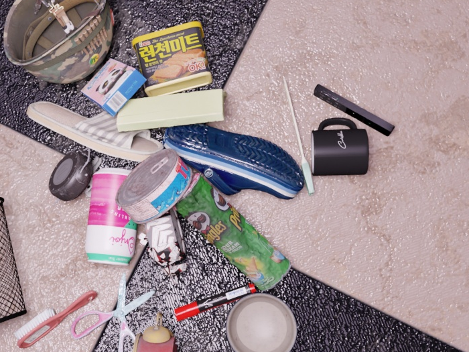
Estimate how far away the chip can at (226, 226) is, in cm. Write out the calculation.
Opposite edges: (189, 192), (280, 280)
Physical size across the view ≈ 21.1 cm
Size in the image = √((280 - 189)² + (280 - 192)²) = 127 px
Focal length ≈ 610 px
Depth = focal length × physical size / size in the image = 610 × 21.1 / 127 = 101.3 cm
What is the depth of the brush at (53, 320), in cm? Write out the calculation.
Opposite edges: (19, 347), (94, 290)
Physical size across the view ≈ 17.0 cm
Size in the image = √((94 - 19)² + (347 - 290)²) = 94 px
Depth = focal length × physical size / size in the image = 610 × 17.0 / 94 = 110.3 cm
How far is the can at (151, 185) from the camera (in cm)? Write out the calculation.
Opposite edges: (126, 212), (182, 160)
Physical size across the view ≈ 12.6 cm
Size in the image = √((182 - 126)² + (212 - 160)²) = 76 px
Depth = focal length × physical size / size in the image = 610 × 12.6 / 76 = 101.1 cm
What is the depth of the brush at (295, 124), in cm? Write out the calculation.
Opposite edges: (283, 79), (313, 194)
Physical size across the view ≈ 21.1 cm
Size in the image = √((313 - 283)² + (194 - 79)²) = 119 px
Depth = focal length × physical size / size in the image = 610 × 21.1 / 119 = 108.2 cm
